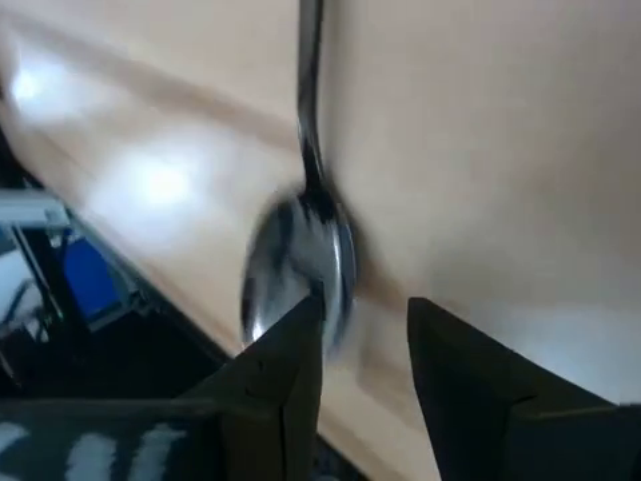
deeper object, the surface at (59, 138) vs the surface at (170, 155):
The surface at (59, 138).
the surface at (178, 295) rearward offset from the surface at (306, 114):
15.0cm.
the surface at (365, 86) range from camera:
9.9cm.
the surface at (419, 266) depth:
11.1cm.
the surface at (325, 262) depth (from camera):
12.5cm.
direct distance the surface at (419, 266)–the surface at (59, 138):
28.5cm.
